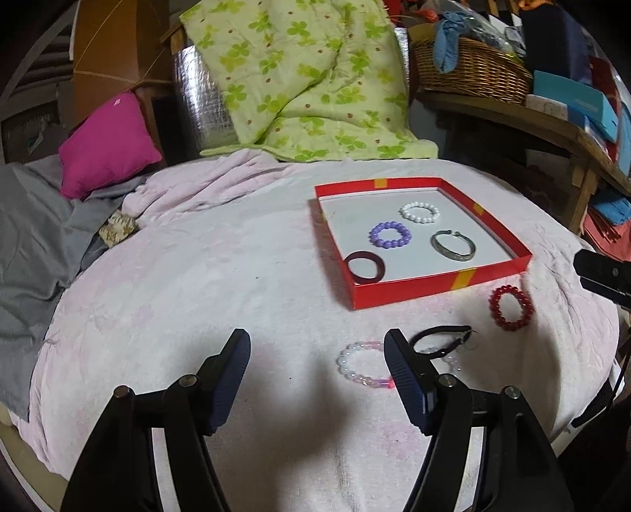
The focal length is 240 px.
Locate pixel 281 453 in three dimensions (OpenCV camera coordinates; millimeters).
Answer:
(-25, 137, 142)

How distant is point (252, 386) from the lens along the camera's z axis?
0.610ft

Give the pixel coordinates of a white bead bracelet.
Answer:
(419, 212)

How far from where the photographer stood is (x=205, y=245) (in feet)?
1.184

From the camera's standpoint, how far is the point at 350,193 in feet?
1.399

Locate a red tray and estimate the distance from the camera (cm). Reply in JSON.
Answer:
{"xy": [442, 284], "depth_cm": 22.8}

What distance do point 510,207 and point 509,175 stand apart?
0.510 meters

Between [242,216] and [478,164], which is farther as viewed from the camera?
[478,164]

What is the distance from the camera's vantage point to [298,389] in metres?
0.182

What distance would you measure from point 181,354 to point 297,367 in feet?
0.402

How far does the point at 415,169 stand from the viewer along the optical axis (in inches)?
22.81

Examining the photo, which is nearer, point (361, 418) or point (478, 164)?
point (361, 418)

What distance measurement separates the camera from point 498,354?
0.174 m

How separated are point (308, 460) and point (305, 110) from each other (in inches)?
37.85

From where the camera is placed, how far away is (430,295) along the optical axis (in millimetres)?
239

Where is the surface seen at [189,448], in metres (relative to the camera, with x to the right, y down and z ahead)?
(-0.033, 0.047, 0.045)

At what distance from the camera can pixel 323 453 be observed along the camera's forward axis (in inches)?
5.55

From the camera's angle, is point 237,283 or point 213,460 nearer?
point 213,460

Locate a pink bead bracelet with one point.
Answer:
(361, 364)

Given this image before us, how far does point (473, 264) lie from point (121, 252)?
641 mm
